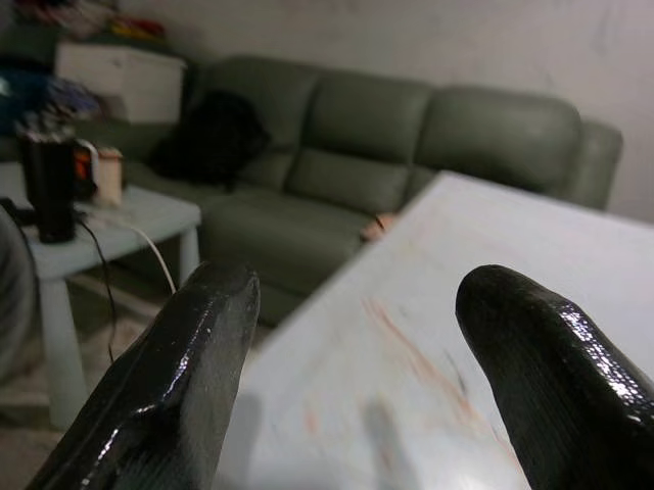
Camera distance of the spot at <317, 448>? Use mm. 194 mm
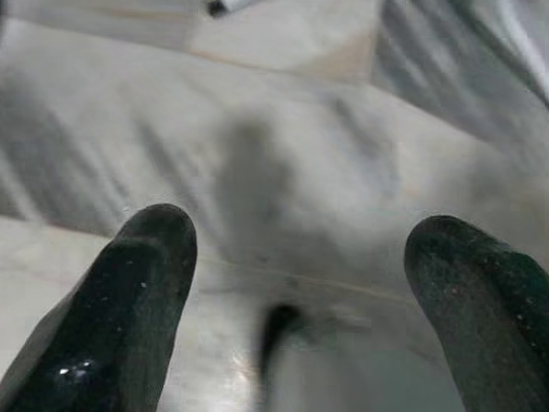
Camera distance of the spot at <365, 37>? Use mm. 715 mm
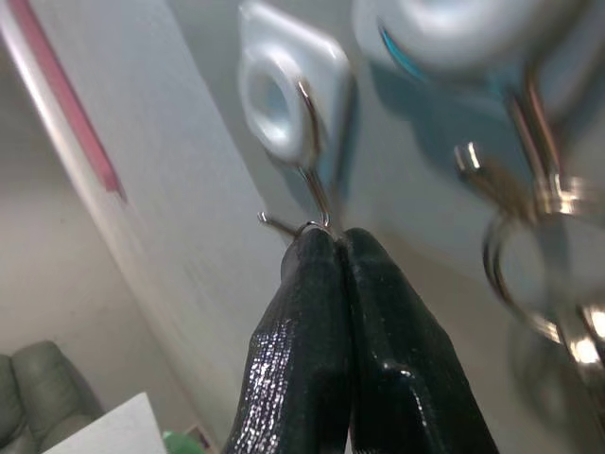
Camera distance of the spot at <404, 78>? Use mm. 78 mm
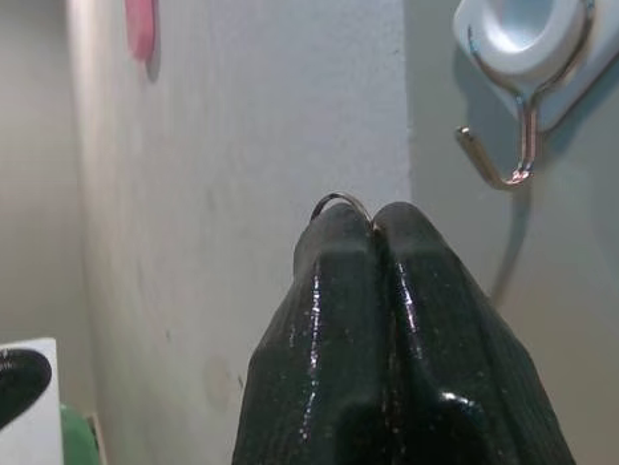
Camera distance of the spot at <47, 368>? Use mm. 176 mm
